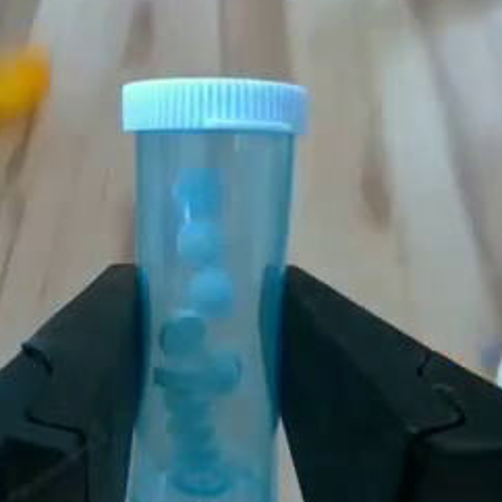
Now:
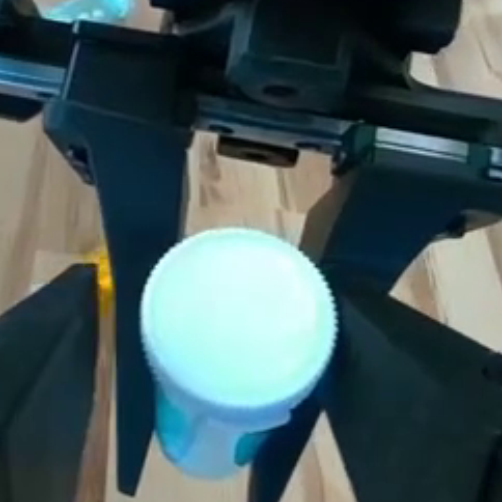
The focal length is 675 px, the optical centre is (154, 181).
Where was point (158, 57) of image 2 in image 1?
moved
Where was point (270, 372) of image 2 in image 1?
moved
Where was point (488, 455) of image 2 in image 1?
on the gripper
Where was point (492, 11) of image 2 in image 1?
out of view
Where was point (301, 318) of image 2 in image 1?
moved
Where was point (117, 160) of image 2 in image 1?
moved
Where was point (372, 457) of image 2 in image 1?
on the gripper
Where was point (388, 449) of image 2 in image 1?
on the gripper
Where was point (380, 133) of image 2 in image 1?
out of view
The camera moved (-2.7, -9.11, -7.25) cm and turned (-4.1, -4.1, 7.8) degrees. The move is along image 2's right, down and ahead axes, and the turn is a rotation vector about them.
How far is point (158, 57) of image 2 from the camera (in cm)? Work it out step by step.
Same point in image 1: it moved, so can't triangulate
Depth by eye ≈ 14.2 cm
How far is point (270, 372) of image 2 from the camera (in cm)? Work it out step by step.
Same point in image 1: it moved, so can't triangulate
Depth by eye ≈ 9.1 cm
